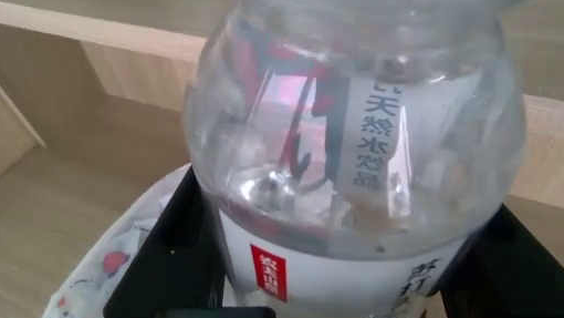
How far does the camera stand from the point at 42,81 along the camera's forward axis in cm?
53.3

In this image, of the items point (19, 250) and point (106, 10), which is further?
point (19, 250)

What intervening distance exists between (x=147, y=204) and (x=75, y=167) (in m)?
0.220

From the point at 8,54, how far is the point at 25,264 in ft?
0.909

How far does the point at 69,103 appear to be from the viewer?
58.1 centimetres

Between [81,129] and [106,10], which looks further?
[81,129]

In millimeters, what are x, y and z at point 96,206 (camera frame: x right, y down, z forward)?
(-240, 61, 470)

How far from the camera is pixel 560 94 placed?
201 millimetres

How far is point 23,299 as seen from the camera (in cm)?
39.7

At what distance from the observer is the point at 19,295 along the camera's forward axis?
401 mm

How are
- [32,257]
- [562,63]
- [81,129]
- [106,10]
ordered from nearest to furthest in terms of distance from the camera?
[562,63], [106,10], [32,257], [81,129]

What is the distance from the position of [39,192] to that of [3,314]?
16.2 cm

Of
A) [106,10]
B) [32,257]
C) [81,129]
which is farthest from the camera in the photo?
[81,129]

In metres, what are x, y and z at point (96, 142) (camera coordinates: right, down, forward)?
(-0.280, -0.026, 0.546)

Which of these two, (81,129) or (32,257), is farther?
(81,129)

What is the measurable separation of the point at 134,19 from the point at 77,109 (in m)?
0.382

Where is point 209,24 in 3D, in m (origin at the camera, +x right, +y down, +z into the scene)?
(-0.055, -0.102, 0.272)

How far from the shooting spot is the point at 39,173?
0.515 meters

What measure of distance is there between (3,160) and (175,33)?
427mm

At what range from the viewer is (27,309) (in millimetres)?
390

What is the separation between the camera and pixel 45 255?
1.411 feet

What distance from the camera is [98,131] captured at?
0.559 meters

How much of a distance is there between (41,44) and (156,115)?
184 millimetres
